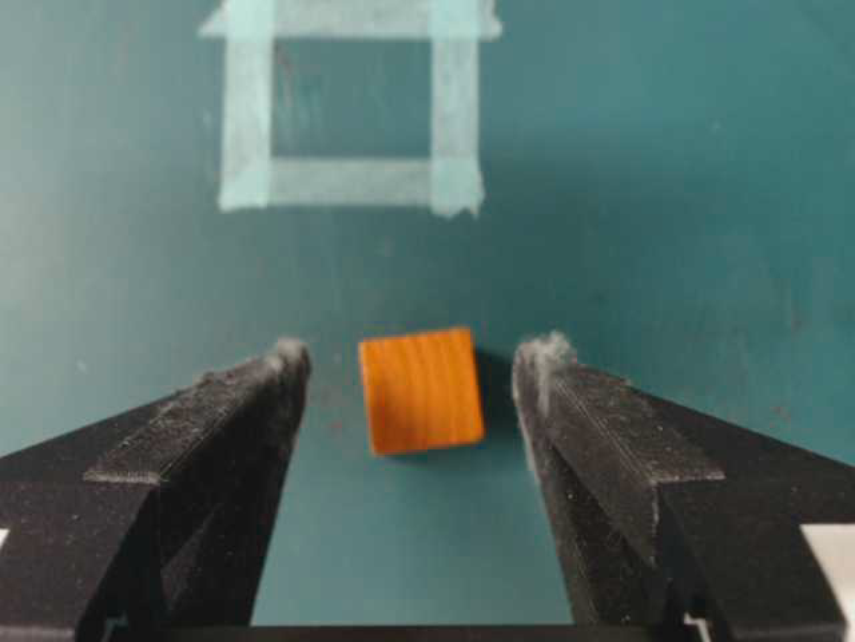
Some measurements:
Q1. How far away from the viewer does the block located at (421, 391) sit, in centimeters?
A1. The block located at (421, 391) sits about 18.5 centimeters away.

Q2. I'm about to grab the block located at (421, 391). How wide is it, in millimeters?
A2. My estimate is 24 millimeters.

